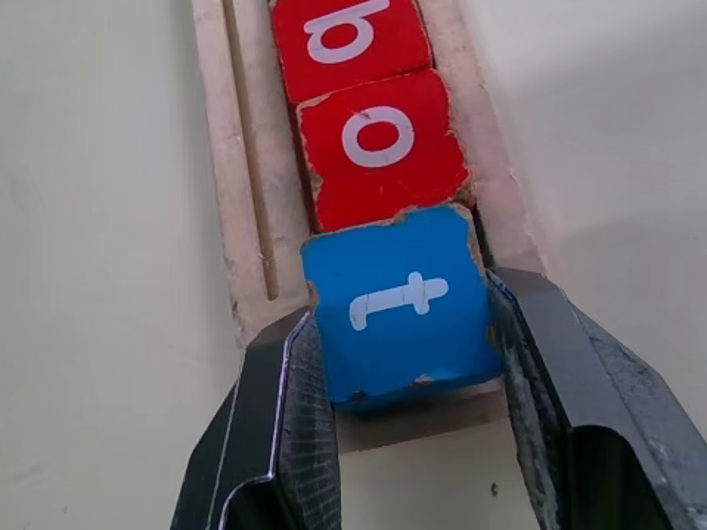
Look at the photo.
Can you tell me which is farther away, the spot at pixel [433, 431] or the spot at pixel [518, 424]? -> The spot at pixel [433, 431].
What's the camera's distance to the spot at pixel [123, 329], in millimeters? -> Around 118 mm.
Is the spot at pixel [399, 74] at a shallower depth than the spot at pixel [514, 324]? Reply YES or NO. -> NO.
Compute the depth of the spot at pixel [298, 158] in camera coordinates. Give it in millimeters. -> Around 122 mm.
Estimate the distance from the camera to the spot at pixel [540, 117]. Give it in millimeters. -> Around 123 mm.
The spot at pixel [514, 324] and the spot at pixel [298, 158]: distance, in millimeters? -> Around 61 mm.
